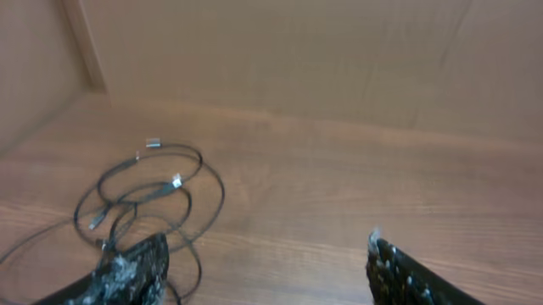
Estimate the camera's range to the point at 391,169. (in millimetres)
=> 582 millimetres
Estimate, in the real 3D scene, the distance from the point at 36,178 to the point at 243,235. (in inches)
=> 15.6 inches
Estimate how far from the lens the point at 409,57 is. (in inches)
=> 23.9 inches
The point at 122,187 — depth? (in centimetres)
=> 49.4 centimetres
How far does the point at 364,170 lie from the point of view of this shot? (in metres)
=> 0.571 metres
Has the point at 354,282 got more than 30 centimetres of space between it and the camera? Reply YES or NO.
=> YES
